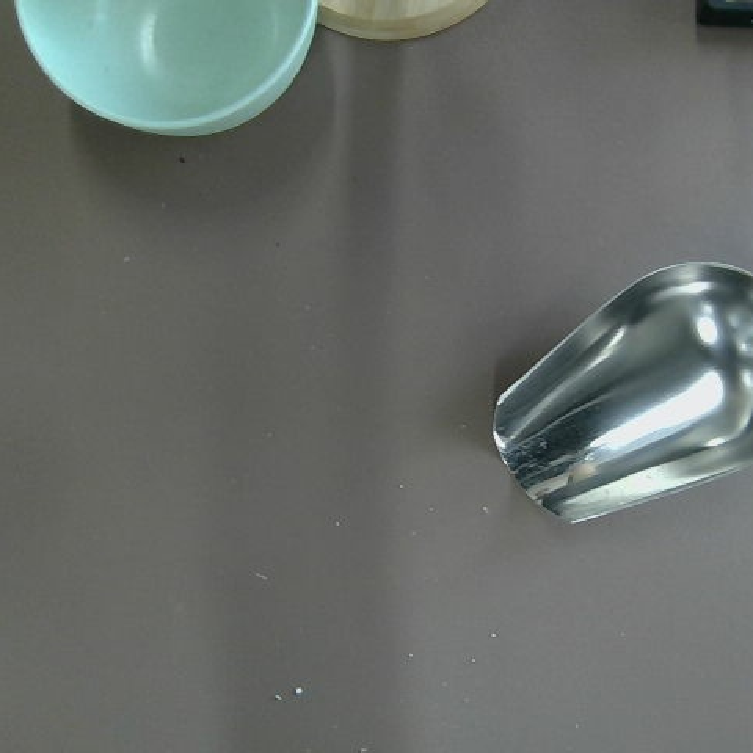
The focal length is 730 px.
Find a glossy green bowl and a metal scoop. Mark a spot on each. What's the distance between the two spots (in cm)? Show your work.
Glossy green bowl: pixel (159, 66), depth: about 37.0 cm
Metal scoop: pixel (681, 380), depth: about 33.7 cm
Gap across the image: about 30.2 cm
Depth gap = 37.0 - 33.7 = 3.3 cm
Straight-line distance = sqrt(gap across the image^2 + depth gap^2) = sqrt(30.2^2 + 3.3^2) = 30.4 cm
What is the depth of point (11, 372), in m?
0.374
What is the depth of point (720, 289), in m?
0.332
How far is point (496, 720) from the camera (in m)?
0.367
